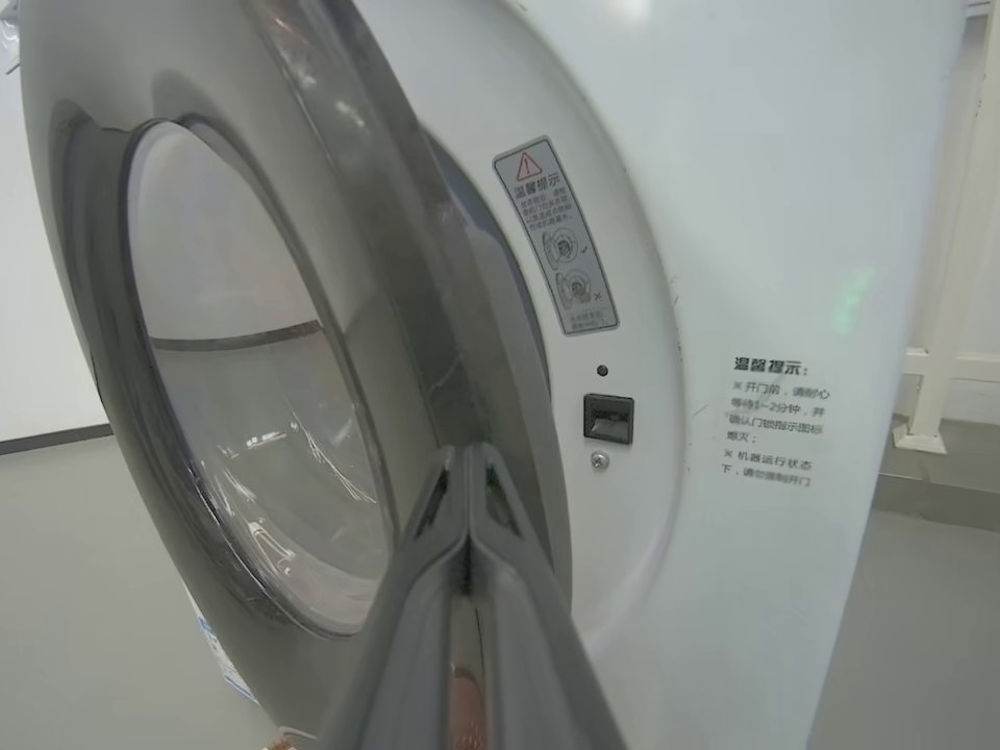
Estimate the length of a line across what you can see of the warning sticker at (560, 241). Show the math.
True size: about 8.4 cm
Edge pixels: (520, 146), (597, 329)
Size in pixels = sqrt((597 - 520)^2 + (329 - 146)^2) = 199 px
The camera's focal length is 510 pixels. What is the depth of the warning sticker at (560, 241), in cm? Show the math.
Depth = focal length * true size / size in pixels = 510 * 8.4 / 199 = 21.5 cm
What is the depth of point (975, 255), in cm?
82.7
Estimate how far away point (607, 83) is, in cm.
19.0
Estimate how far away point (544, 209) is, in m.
0.220
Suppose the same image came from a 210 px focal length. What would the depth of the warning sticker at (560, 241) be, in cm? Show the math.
Depth = focal length * true size / size in pixels = 210 * 8.4 / 199 = 8.9 cm
